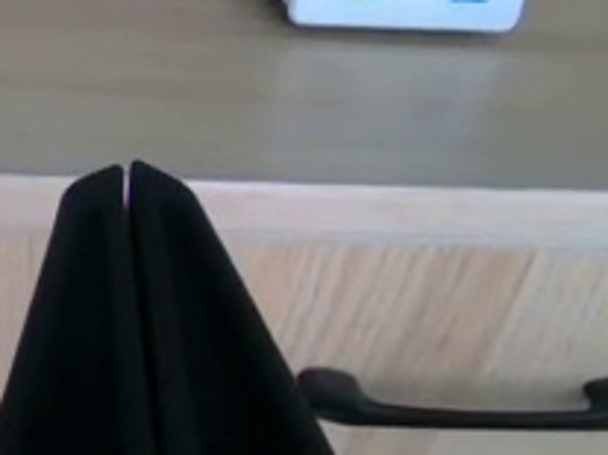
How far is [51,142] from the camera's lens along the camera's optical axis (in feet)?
0.938

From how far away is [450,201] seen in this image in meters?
0.313

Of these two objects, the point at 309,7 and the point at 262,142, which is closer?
the point at 262,142

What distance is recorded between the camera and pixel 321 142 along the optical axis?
1.049 ft

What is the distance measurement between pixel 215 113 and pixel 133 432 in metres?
0.251

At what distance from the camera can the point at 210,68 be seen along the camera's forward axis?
34.5 cm

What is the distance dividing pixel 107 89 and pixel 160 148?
0.125ft

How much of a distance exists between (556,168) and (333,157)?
0.235 feet

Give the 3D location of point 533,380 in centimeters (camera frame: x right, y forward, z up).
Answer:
(8.0, 38.4, -5.7)

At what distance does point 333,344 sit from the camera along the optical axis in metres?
0.350

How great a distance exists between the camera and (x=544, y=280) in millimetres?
355

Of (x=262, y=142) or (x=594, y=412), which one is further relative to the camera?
(x=594, y=412)

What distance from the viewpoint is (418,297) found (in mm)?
352

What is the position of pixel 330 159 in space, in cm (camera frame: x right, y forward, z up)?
(0.6, 31.1, 2.1)

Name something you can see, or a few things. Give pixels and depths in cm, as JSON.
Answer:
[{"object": "drawers", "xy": [474, 394], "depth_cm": 38.3}]

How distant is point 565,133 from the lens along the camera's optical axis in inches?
13.90

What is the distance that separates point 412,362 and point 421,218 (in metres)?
0.074
